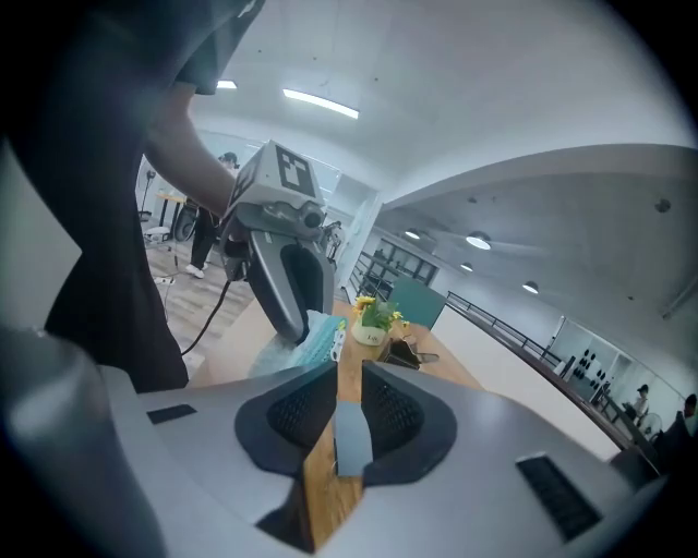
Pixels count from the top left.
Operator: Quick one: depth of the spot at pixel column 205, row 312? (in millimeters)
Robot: 1227 millimeters
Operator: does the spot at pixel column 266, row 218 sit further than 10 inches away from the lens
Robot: nope
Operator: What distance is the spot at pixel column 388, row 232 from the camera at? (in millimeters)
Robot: 5096 millimeters
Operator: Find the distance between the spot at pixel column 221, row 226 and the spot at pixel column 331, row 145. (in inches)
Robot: 141.7 inches
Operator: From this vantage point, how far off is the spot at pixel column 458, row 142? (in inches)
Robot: 54.8 inches
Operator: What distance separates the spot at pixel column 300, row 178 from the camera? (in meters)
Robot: 0.154 meters
